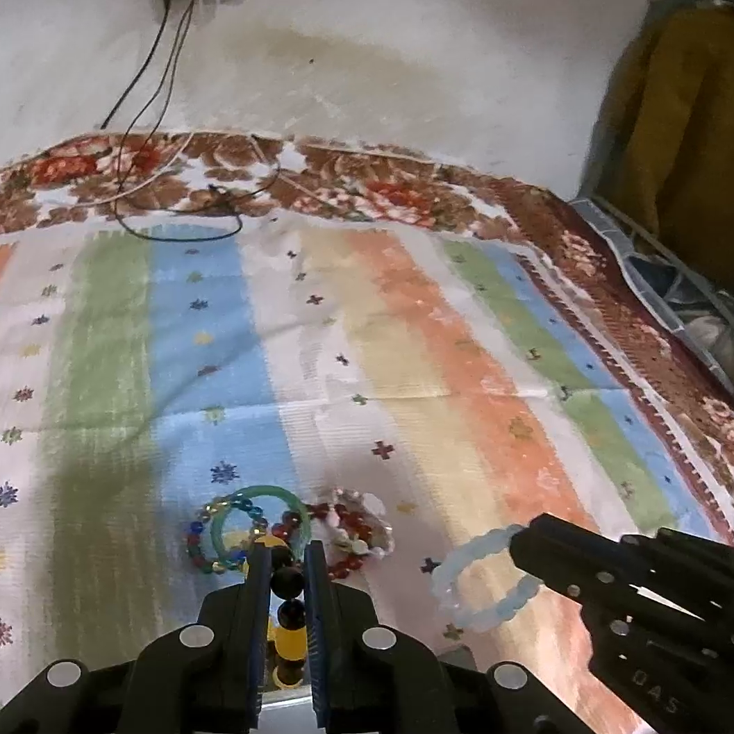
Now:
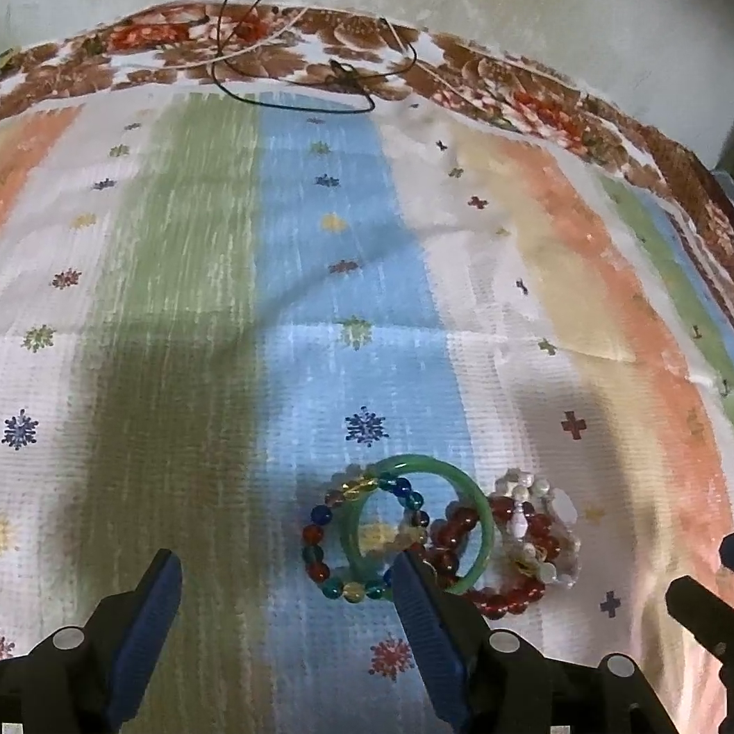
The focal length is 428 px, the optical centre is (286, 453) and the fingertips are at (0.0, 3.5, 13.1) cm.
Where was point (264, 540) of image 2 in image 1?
[163, 546]
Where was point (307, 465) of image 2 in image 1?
[187, 500]
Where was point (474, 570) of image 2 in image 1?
[302, 551]
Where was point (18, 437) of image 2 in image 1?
[5, 499]
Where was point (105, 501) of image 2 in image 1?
[66, 533]
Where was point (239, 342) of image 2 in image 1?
[141, 430]
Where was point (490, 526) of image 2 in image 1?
[308, 522]
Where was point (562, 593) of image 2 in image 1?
[378, 561]
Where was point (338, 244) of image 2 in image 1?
[205, 353]
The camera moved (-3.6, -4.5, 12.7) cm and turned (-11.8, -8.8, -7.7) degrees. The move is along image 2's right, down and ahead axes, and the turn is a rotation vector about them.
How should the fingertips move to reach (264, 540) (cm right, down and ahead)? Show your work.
In image 1: (163, 546)
Lens distortion: small
Without the rotation = (163, 546) rotated by (11.8, 8.8, 7.7) degrees = (228, 443)
Shift in y = 443 − 540 = -97 px
Pixels from centre = 443 − 453 = -10 px
Depth = (focal length × move down − pixels from centre × move ahead) / shift = (428 × (-4.5) − (-10) × 12.7) / (-97) = (-1926 − (-127)) / (-97) = -1799 / (-97) = 18.5 cm
Right of the camera = (x − centre x) × depth / focal length = (264 − 286) × 18.5 / 428 = -1.0 cm
Down from the camera = (y − centre y) × depth / focal length = (540 − 453) × 18.5 / 428 = 3.8 cm
From the fingertips = (right, down, depth) − fingertips = (-1.0, 3.8, 18.5) − (0.0, 3.5, 13.1) = (-1.0, 0.3, 5.4) cm
Would closing now pinch that exact spot? no
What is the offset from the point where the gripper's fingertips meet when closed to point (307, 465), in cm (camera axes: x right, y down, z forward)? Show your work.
In image 1: (187, 500)
Lens distortion: small
Without the rotation = (187, 500) rotated by (11.8, 8.8, 7.7) degrees = (255, 403)
Shift in y = 403 − 465 = -62 px
Pixels from centre = 403 − 453 = -50 px
Depth = (focal length × move down − pixels from centre × move ahead) / shift = (428 × (-4.5) − (-50) × 12.7) / (-62) = (-1926 − (-635)) / (-62) = -1291 / (-62) = 20.8 cm
Right of the camera = (x − centre x) × depth / focal length = (307 − 286) × 20.8 / 428 = 1.0 cm
Down from the camera = (y − centre y) × depth / focal length = (465 − 453) × 20.8 / 428 = 0.6 cm
From the fingertips = (right, down, depth) − fingertips = (1.0, 0.6, 20.8) − (0.0, 3.5, 13.1) = (1.0, -2.9, 7.7) cm
Would closing now pinch that exact spot? no
